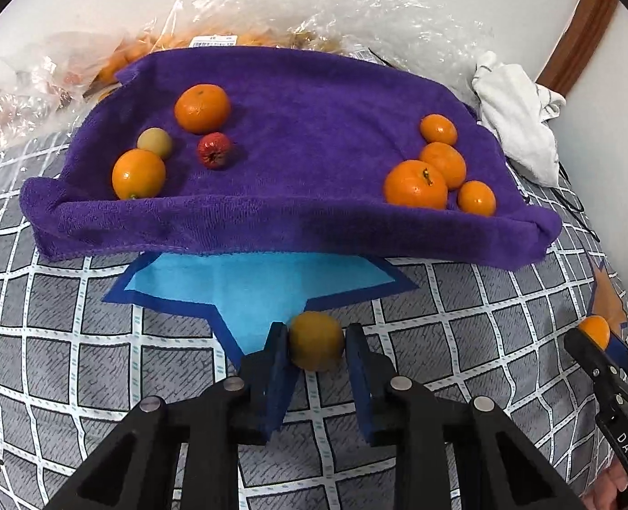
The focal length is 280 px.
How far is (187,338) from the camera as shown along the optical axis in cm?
12.1

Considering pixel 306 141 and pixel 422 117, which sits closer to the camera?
pixel 306 141

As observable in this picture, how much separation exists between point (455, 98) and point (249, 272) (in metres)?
0.291

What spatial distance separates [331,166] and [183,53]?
0.635 ft

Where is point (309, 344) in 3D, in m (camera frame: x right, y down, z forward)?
(-0.002, 0.038, 0.112)

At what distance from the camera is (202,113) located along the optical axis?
0.164 meters

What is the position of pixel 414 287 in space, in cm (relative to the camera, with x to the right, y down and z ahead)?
(6.1, 2.0, 16.0)

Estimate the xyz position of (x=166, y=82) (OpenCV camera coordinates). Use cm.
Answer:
(-13.9, -16.3, 19.8)

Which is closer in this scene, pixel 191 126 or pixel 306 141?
pixel 191 126

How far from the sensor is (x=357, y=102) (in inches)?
9.53

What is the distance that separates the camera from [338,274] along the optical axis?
0.504 ft

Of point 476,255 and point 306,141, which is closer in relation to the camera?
point 476,255

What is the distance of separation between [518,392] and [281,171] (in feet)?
0.726

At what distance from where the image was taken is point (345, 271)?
155 millimetres

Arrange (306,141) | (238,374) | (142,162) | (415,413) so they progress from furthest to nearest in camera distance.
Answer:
(306,141) → (142,162) → (238,374) → (415,413)

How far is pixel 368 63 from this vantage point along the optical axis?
9.36 inches

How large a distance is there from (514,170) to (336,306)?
307 millimetres

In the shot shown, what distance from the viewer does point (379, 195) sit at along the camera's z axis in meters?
0.184

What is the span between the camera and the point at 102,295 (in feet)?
0.389

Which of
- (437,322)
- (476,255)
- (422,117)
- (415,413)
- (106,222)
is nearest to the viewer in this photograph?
(415,413)

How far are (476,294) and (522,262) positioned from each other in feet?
0.209

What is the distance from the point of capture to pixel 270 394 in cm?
7.7

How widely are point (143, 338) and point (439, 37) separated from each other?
1.541 feet
